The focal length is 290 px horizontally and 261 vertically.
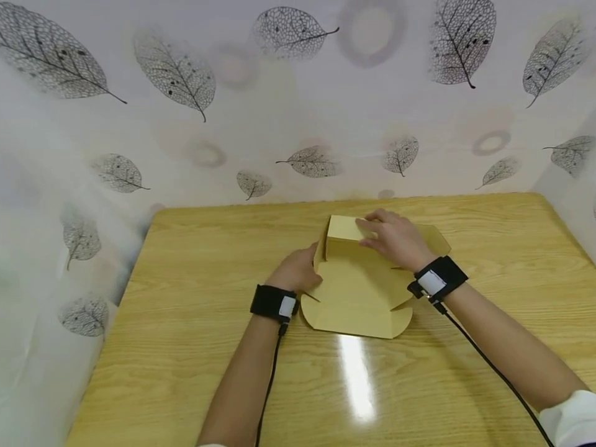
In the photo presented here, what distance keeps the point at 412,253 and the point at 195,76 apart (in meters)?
0.445

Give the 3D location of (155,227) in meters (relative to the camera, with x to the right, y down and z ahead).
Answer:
(-0.330, 0.010, 0.726)

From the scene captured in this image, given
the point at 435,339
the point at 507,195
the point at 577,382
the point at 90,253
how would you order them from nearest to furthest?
the point at 577,382 → the point at 435,339 → the point at 90,253 → the point at 507,195

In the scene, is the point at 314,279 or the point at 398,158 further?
the point at 398,158

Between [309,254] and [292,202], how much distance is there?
24.1 centimetres

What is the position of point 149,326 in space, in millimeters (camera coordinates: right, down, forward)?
(-273, 212, 578)

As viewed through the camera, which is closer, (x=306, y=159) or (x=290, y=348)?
(x=290, y=348)

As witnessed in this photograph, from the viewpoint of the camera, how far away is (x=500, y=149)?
585 millimetres

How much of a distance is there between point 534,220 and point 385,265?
0.398 meters

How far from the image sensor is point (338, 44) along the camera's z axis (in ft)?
1.348

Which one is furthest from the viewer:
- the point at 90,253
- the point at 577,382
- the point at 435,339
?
the point at 90,253

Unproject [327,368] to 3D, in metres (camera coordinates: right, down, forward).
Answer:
(0.052, 0.277, 0.502)

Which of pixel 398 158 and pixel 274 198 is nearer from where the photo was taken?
pixel 398 158

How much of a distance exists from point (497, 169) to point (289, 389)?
66.7 cm

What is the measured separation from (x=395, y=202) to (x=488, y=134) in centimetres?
25.8

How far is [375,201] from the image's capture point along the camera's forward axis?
734 millimetres

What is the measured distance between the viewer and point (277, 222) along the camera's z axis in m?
0.712

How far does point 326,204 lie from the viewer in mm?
742

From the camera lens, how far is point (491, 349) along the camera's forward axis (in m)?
0.377

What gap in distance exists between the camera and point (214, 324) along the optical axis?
1.875ft

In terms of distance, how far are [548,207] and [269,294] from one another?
708 millimetres

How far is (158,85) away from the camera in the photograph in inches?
18.46

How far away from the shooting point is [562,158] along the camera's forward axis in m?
0.603
